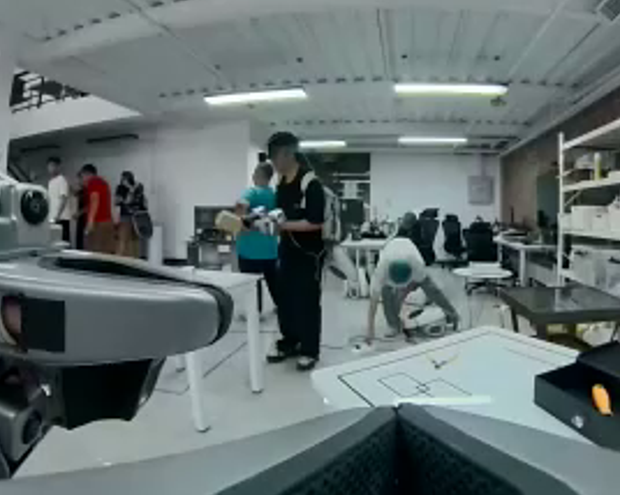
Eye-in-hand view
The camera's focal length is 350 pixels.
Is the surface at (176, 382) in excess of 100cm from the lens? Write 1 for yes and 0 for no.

1

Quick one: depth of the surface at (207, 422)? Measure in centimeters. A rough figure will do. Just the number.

185

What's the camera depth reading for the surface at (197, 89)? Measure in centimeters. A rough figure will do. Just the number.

465

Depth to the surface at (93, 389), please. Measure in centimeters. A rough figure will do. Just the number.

18

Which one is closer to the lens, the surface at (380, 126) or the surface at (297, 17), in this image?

surface at (297, 17)

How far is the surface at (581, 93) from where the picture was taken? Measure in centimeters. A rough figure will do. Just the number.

318

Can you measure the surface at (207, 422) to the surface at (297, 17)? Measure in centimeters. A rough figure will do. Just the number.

315

